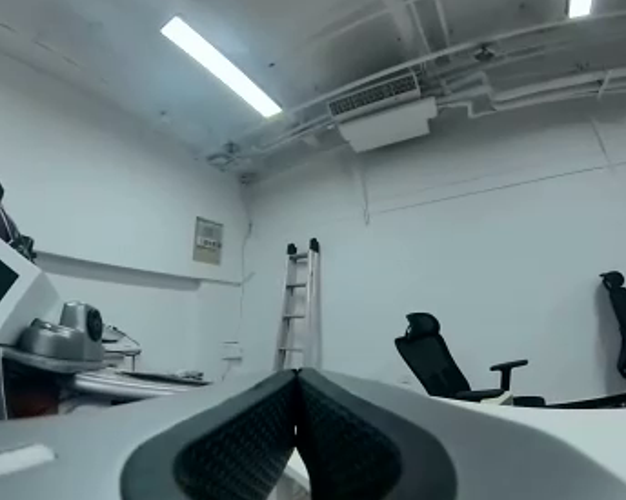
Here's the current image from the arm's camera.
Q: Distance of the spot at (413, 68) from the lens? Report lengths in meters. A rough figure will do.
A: ~2.11 m
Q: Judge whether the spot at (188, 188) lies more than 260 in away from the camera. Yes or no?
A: No
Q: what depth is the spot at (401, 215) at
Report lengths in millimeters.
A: ~2662 mm
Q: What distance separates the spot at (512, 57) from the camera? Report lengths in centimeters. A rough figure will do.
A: ~177 cm
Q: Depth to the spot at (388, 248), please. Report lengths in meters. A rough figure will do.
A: ~2.67 m
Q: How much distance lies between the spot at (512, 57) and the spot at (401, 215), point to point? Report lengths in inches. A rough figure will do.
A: ~71 in
